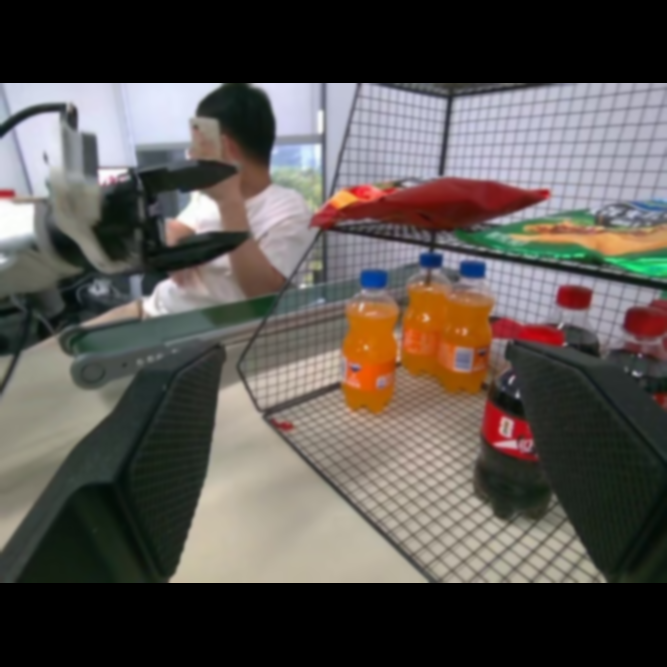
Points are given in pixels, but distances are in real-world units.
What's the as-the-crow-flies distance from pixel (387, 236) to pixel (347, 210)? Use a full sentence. The straight-line distance between pixel (387, 236) and pixel (347, 210) is 2 in.
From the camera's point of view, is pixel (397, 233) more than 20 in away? no
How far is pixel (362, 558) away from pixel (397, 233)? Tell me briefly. Straight-line distance, pixel (362, 558) to pixel (397, 233): 11 in.
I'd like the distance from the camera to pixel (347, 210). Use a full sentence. The image puts pixel (347, 210) at a depth of 13 in.
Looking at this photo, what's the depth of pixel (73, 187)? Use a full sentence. The camera is separated from pixel (73, 187) by 11 in.
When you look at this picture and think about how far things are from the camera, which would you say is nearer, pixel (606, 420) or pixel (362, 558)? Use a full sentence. For pixel (606, 420) versus pixel (362, 558), closer to the camera is pixel (606, 420).
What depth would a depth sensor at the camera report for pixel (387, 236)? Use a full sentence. In camera coordinates, pixel (387, 236) has a depth of 14 in.
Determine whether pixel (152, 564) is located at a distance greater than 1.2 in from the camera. yes
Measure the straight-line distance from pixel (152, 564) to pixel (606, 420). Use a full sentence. The estimated distance from pixel (606, 420) to pixel (152, 564) is 3 in.
